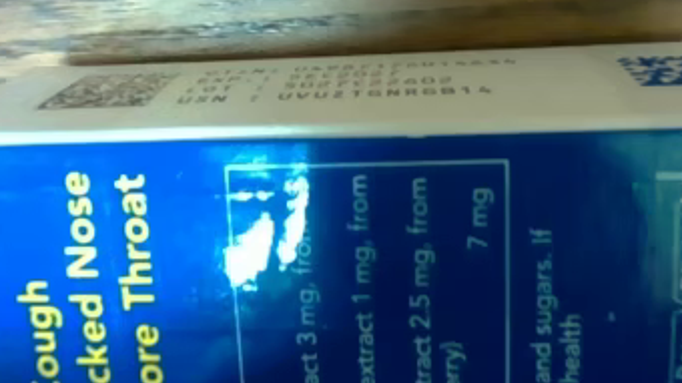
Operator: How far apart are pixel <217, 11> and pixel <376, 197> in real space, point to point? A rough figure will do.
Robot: 4 cm or so.
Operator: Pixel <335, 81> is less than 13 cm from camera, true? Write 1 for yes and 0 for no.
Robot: 1
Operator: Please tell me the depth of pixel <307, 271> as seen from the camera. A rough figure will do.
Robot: Close to 6 cm.
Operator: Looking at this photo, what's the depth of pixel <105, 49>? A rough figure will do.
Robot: 8 cm.
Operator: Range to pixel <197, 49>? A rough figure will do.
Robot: The depth is 8 cm.
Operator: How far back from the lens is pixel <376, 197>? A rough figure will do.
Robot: Roughly 5 cm from the viewpoint.
